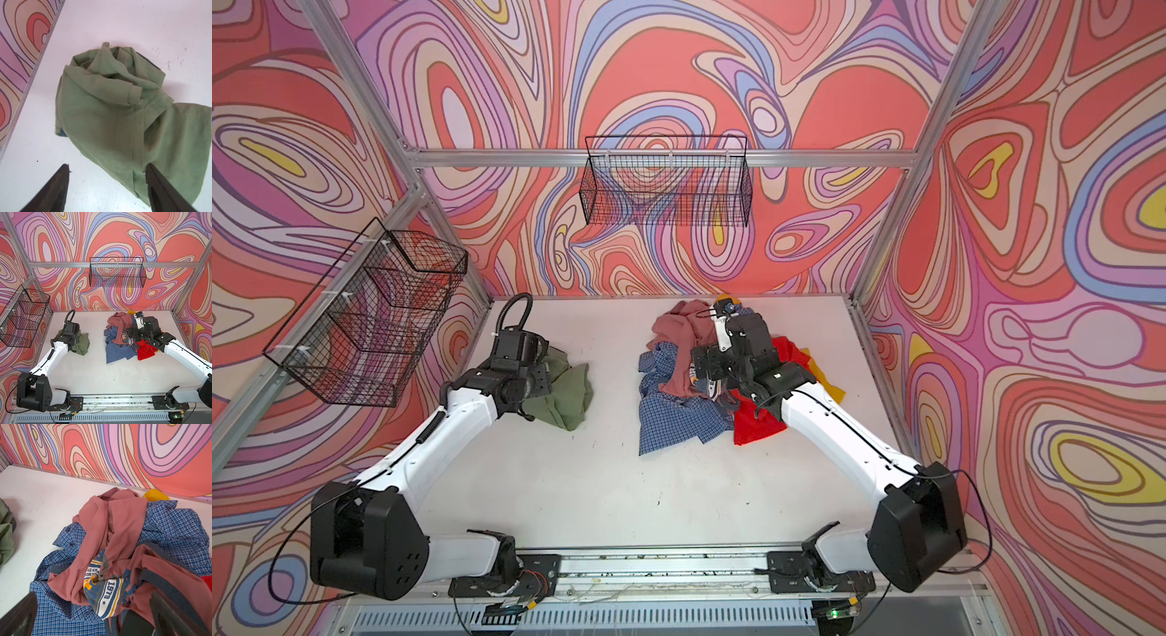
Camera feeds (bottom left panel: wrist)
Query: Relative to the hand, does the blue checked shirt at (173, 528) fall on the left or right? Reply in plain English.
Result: Looks like right.
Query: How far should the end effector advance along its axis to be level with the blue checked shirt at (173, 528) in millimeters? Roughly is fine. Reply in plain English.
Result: About 140 mm.
